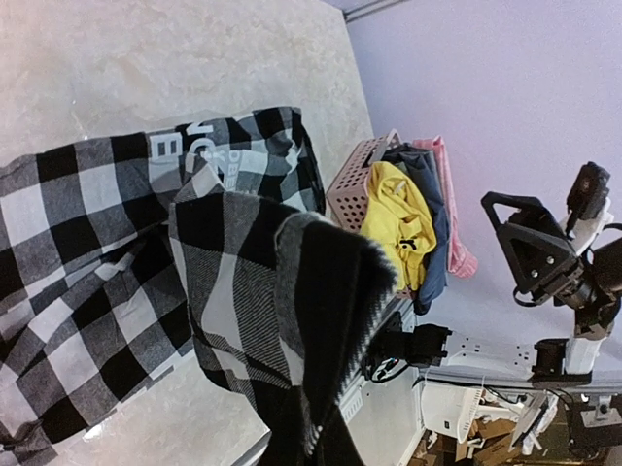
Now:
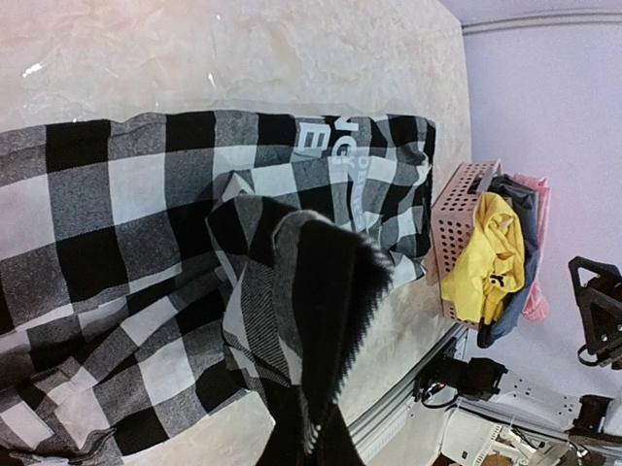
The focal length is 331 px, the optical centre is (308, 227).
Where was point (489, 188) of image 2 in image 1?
[382, 158]
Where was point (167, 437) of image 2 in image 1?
[87, 424]
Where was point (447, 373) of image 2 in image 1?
[392, 346]
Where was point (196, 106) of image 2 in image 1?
[63, 142]
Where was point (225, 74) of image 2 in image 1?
[85, 111]
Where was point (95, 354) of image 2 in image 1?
[13, 352]
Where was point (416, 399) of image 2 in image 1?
[366, 377]
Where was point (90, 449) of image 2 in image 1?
[22, 437]
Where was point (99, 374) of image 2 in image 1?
[18, 369]
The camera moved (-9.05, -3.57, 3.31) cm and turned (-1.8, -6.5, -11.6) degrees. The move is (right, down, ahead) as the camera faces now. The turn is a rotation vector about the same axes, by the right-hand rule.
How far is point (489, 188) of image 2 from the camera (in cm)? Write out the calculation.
Match in image 1: (382, 158)
Lens distortion: too large to triangulate
Depth ≈ 51.3 cm
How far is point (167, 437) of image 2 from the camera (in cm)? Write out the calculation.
Match in image 1: (87, 424)
Lens distortion: too large to triangulate
Depth ≈ 20.4 cm
